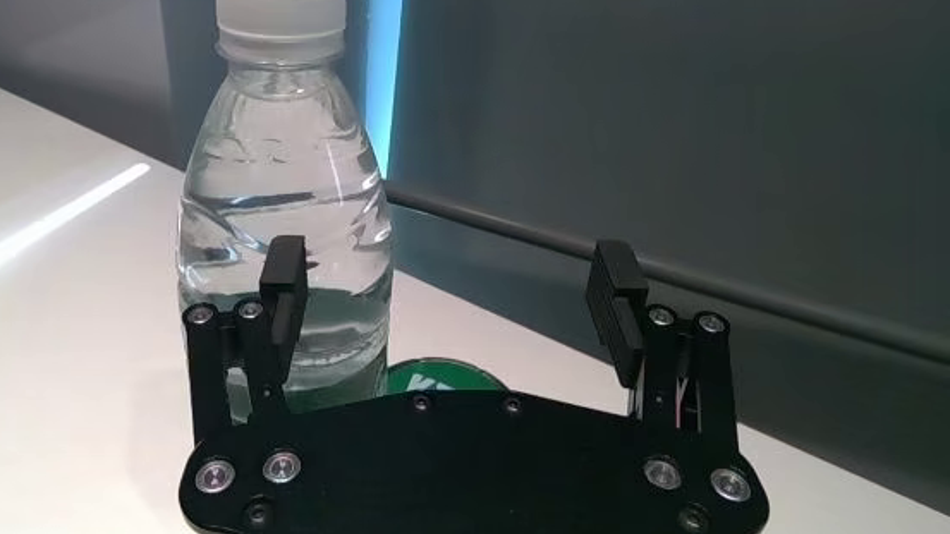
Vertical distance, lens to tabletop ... 26.9 centimeters
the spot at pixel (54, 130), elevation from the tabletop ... 0.0 centimeters
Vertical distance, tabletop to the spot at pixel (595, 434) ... 18.1 centimeters
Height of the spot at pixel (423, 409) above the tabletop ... 17.9 centimeters
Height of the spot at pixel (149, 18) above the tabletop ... 9.2 centimeters
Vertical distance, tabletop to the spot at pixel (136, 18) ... 8.9 centimeters
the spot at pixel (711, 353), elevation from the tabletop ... 17.3 centimeters
